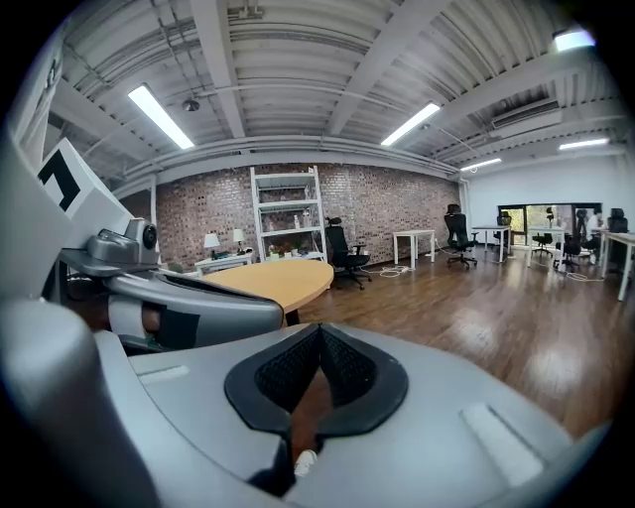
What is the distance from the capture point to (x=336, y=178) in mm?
2902

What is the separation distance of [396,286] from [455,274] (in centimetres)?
121.6

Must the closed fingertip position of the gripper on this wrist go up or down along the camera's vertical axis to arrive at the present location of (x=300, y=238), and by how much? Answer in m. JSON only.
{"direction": "up", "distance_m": 0.237}

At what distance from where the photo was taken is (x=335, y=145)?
8.035 feet

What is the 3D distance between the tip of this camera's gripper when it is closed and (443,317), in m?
1.743

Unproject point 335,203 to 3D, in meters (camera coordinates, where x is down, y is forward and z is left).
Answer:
(-0.897, 2.937, -0.332)

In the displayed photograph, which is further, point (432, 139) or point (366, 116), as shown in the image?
point (432, 139)

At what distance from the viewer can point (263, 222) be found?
102.03 inches

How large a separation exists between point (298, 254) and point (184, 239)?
2.196 m

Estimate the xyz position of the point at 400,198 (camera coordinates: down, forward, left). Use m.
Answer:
(-1.228, 3.357, -2.011)

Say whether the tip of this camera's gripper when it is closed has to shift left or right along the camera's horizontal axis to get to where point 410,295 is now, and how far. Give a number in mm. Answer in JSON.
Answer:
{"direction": "right", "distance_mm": 1211}

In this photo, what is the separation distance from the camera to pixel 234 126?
63.34 inches

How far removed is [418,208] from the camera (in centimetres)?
353.9

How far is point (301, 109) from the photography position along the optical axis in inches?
74.59

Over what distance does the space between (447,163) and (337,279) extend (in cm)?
482.3

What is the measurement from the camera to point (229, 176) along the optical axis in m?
2.365

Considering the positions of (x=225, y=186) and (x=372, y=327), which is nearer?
(x=372, y=327)

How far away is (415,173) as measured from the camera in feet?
11.380

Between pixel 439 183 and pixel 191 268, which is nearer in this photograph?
pixel 191 268

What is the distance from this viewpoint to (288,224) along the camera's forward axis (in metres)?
2.724

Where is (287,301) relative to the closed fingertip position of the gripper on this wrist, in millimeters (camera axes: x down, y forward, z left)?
(117, 354, 96)

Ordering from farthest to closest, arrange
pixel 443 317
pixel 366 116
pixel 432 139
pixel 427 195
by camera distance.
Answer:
pixel 427 195, pixel 432 139, pixel 366 116, pixel 443 317

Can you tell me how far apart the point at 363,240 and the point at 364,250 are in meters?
0.219

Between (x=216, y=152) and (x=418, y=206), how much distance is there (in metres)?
4.697

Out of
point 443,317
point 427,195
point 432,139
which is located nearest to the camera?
point 443,317

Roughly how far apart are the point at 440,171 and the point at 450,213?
258.4cm

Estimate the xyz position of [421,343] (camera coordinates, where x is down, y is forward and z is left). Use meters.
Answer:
(0.759, 0.933, -0.808)
